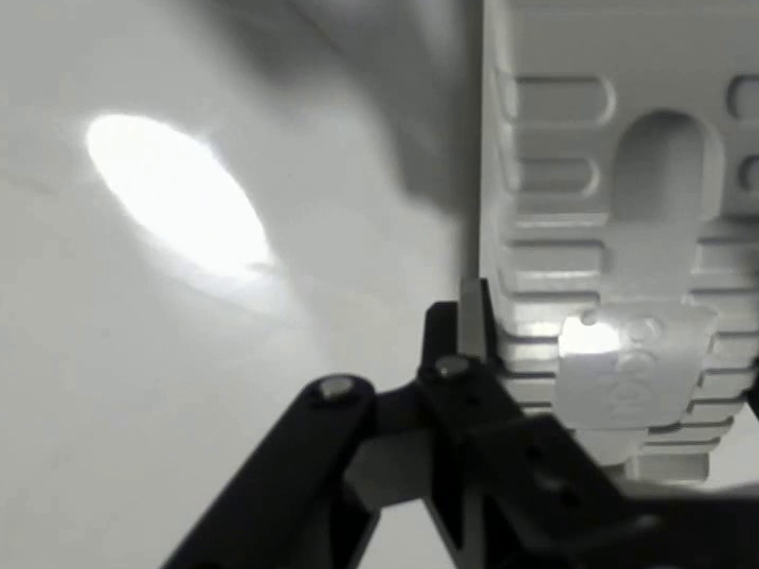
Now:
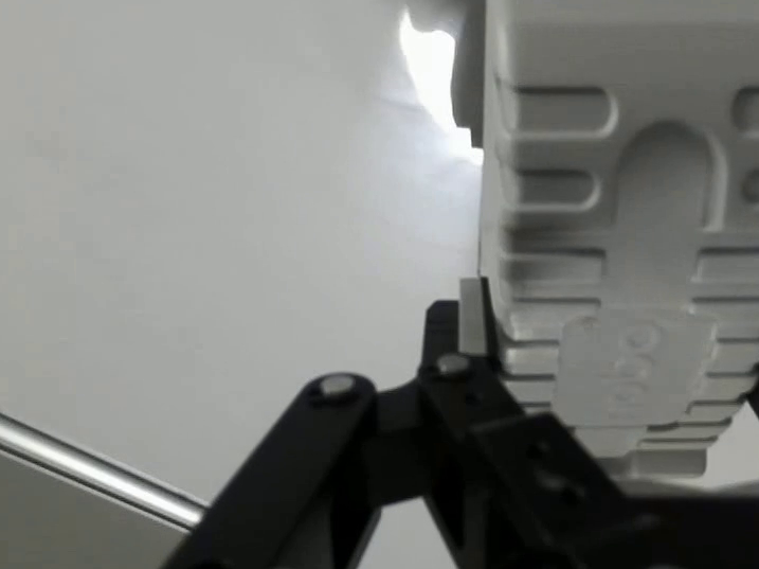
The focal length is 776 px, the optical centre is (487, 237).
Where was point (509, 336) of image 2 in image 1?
moved
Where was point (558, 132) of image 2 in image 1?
moved
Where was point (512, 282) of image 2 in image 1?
moved
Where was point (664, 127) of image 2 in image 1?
moved
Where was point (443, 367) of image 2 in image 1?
on the gripper
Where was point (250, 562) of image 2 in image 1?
on the gripper
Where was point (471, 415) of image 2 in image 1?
on the gripper
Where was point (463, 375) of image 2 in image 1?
on the gripper
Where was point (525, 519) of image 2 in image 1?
on the gripper
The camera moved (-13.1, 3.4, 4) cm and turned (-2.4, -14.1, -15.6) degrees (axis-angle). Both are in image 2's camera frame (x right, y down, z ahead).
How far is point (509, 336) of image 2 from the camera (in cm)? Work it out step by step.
Match in image 1: it moved, so can't triangulate
Estimated depth ≈ 15.0 cm
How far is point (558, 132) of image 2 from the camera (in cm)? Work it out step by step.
Match in image 1: it moved, so can't triangulate
Estimated depth ≈ 12.8 cm
